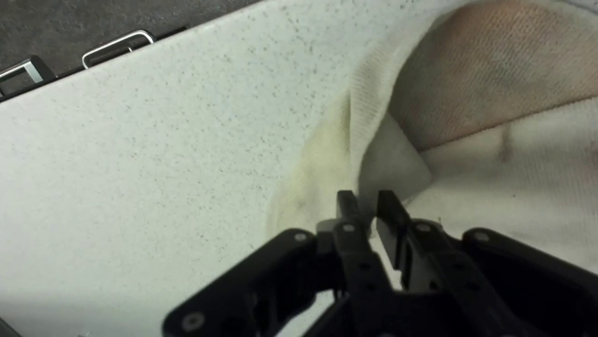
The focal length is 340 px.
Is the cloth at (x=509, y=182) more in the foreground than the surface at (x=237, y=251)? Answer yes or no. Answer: yes
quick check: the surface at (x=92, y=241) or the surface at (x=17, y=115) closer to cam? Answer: the surface at (x=17, y=115)
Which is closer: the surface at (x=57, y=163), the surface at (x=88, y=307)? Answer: the surface at (x=57, y=163)
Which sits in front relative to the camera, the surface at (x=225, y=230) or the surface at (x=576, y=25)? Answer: the surface at (x=576, y=25)
